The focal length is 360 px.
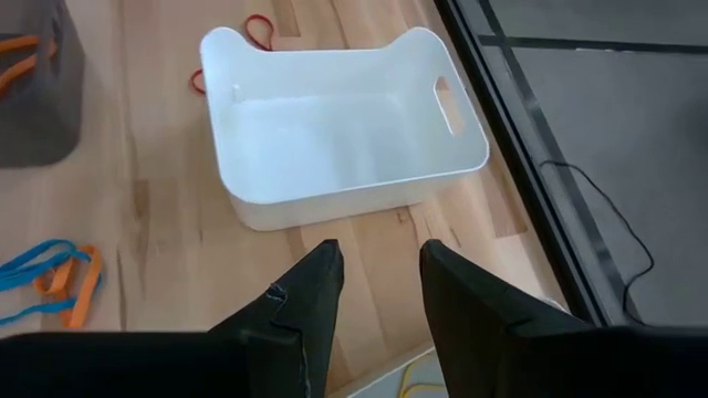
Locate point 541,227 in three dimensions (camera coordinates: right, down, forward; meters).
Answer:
(0.184, 0.029, 0.353)

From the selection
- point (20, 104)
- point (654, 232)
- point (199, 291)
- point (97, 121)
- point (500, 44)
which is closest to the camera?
point (20, 104)

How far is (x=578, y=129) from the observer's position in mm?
1771

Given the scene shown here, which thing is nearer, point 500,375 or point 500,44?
point 500,375

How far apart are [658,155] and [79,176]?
2401 millimetres

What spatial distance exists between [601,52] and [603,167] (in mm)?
850

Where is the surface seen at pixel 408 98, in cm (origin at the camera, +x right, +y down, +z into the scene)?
(5.4, -9.7, 35.7)

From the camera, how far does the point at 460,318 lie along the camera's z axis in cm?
7.8

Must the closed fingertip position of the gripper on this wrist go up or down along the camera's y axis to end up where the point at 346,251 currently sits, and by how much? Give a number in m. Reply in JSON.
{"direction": "down", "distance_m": 0.026}

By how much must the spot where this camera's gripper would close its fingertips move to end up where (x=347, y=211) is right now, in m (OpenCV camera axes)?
(-0.015, -0.007, 0.183)

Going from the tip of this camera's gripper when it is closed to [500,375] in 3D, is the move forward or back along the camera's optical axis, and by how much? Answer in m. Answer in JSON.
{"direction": "back", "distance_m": 0.046}

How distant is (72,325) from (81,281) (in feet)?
0.094

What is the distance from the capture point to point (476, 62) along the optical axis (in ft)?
1.326

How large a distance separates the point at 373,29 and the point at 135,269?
0.337 metres

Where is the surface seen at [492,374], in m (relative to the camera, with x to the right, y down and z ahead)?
(0.026, 0.032, 0.066)

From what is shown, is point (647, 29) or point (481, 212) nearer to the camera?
point (481, 212)

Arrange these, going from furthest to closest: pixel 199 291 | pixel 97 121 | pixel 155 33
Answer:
pixel 155 33 → pixel 97 121 → pixel 199 291

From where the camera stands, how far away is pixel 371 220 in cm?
31.5

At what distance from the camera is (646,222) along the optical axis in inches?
64.50

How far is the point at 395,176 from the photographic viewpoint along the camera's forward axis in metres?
0.334

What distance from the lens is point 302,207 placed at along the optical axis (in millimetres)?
240

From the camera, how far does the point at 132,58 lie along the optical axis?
31.6 cm

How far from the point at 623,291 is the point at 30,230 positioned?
1.810 meters

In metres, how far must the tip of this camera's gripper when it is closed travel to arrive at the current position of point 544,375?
0.061

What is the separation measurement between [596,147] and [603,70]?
0.600 m

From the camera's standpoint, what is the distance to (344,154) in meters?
0.330

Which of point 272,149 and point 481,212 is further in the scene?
point 481,212
